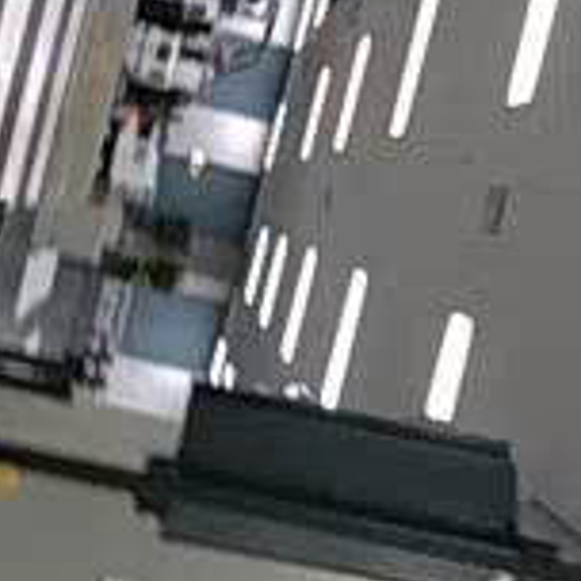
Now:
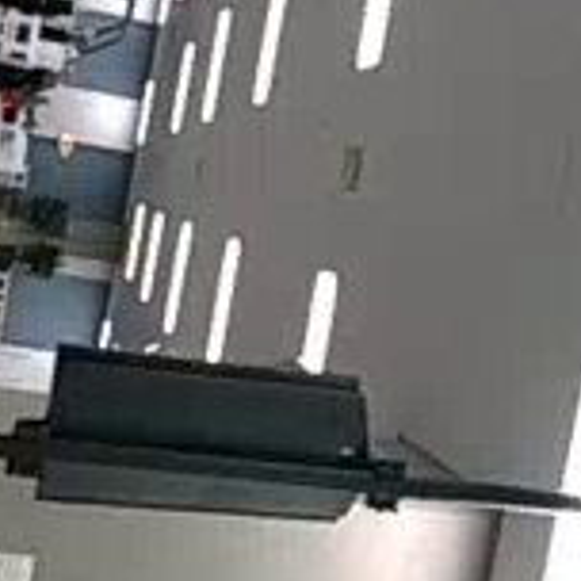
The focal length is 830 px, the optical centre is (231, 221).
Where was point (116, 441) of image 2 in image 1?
[247, 489]
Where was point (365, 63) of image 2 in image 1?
[515, 99]
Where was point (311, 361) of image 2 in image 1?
[440, 408]
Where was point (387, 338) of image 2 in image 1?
[526, 393]
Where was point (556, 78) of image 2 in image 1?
out of view
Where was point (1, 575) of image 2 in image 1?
out of view
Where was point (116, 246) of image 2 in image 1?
[238, 267]
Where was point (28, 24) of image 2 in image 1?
[168, 44]
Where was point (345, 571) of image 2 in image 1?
out of view
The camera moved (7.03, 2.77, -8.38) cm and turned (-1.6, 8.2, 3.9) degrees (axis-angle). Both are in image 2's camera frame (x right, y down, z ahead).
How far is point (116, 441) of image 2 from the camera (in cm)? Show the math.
Same point in image 1: (247, 489)
Lens distortion: small
Without the rotation = (247, 489) rotated by (1.6, -8.2, -3.9) degrees = (146, 467)
Shift in x = 146 - 116 = 30 px
Pixels from centre = 146 - 231 = -85 px
Depth = (focal length * move right - pixels from centre * move ahead) / shift = (830 * 7.03 - (-85) * (-8.38)) / 30 = (5834.9 - 712.3) / 30 = 5122.6 / 30 = 170.8 cm
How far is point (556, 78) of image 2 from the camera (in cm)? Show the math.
Same point in image 1: out of view, so can't triangulate
Depth by eye: about 281.4 cm
